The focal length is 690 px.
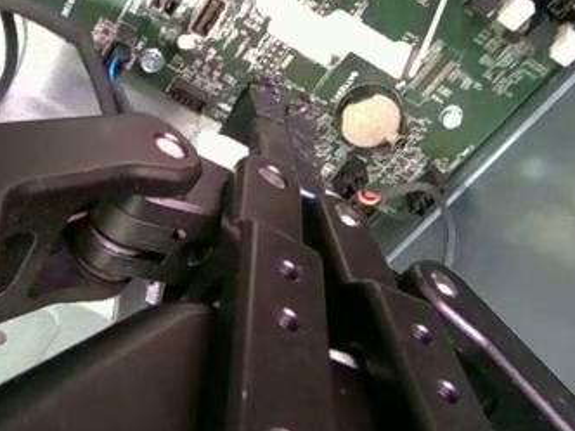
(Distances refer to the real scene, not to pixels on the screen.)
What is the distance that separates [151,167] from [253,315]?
0.113 ft

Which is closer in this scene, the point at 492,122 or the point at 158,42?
the point at 158,42

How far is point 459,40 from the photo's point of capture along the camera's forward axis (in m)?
0.219

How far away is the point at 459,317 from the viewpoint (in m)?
0.116

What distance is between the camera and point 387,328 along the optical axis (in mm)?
95

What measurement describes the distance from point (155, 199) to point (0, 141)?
2.6 cm

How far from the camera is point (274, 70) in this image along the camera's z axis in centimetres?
22.2

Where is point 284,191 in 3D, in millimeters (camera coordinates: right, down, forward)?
(-1, -4, 121)

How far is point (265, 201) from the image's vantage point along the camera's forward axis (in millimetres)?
113

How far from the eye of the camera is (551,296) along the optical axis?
0.810 ft

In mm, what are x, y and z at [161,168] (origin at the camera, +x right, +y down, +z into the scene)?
(-20, -7, 105)

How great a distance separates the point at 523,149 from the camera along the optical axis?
0.751ft

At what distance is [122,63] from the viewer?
0.208 meters

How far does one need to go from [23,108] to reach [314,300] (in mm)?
185

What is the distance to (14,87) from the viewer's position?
23.4 centimetres

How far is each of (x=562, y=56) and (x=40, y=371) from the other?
0.592ft

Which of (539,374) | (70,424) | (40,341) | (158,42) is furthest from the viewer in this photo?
(158,42)

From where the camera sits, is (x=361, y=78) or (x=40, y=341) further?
(x=361, y=78)

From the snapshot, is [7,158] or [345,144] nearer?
[7,158]

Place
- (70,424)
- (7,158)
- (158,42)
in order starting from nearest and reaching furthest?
(70,424) → (7,158) → (158,42)

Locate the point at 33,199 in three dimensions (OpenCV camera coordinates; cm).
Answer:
(-3.3, -0.2, 8.6)

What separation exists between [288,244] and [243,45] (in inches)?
5.15

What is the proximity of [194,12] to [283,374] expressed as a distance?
146 mm
